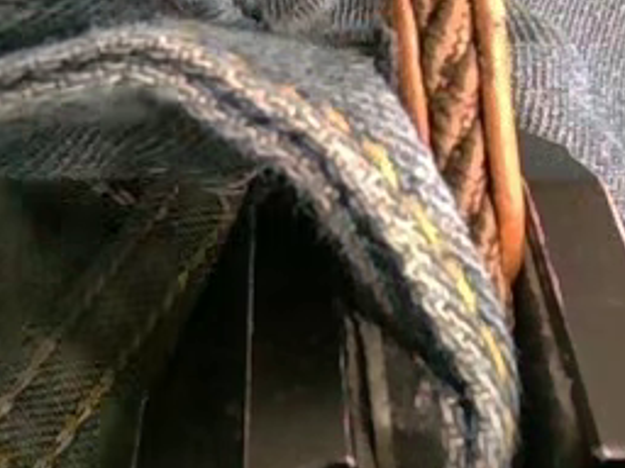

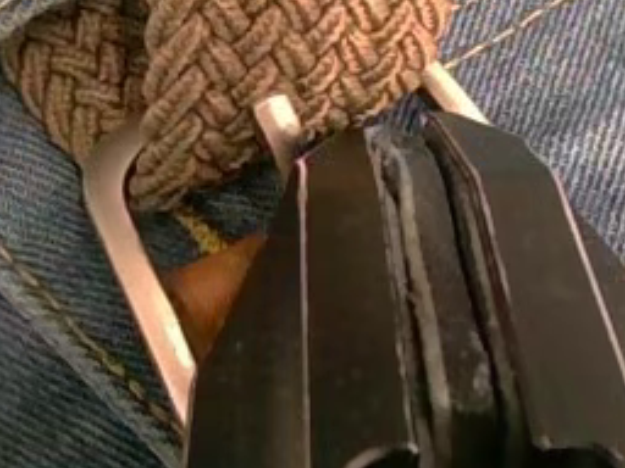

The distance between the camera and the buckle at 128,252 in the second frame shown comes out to 9.5 cm.
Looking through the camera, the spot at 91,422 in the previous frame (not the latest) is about 9.8 cm away.
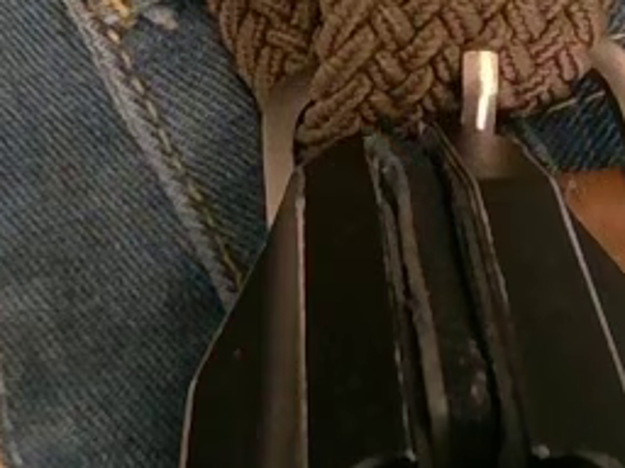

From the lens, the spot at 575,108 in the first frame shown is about 11.4 cm away.
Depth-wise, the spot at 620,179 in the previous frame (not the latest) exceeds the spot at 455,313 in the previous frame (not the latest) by 3.2 cm.
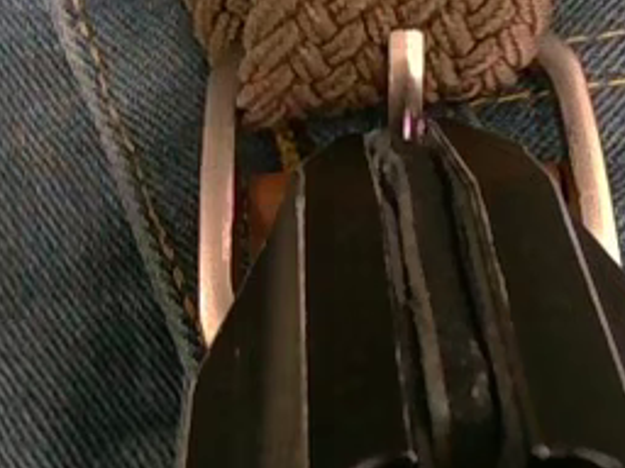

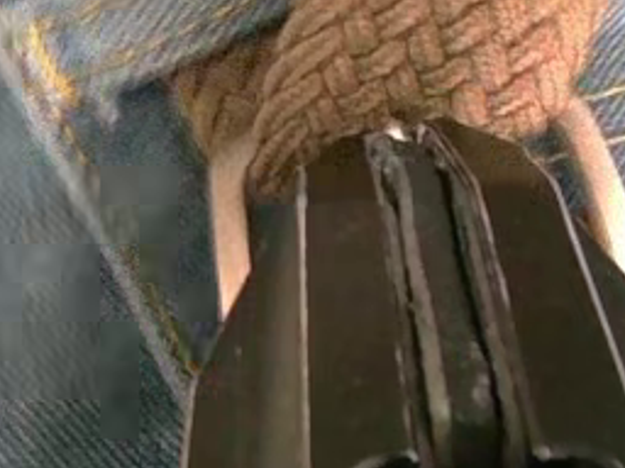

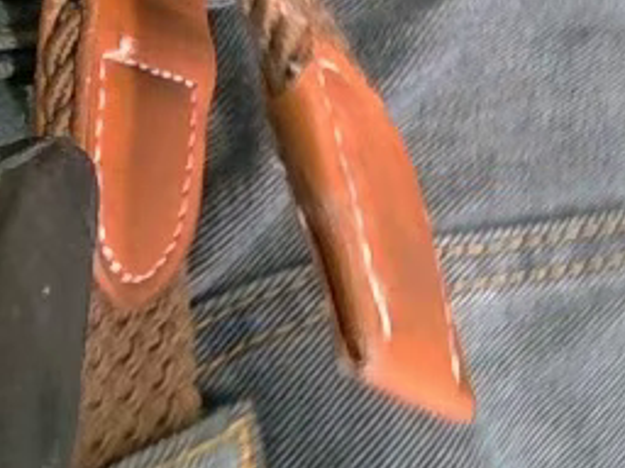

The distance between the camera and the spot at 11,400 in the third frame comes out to 10.7 cm.
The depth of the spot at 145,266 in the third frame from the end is 10.5 cm.
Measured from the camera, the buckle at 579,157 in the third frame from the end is 8.9 cm away.
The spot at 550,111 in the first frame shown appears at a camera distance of 11.2 cm.
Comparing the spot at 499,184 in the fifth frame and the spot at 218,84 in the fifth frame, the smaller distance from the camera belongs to the spot at 499,184 in the fifth frame.
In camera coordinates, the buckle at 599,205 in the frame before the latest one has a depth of 9.0 cm.
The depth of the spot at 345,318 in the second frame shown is 6.5 cm.
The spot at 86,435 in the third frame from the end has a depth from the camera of 10.2 cm.
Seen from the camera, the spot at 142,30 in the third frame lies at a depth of 11.1 cm.
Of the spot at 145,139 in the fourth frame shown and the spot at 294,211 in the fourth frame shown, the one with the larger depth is the spot at 145,139 in the fourth frame shown.
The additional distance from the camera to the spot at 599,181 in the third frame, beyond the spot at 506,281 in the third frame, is 2.4 cm.
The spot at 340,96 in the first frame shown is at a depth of 6.4 cm.
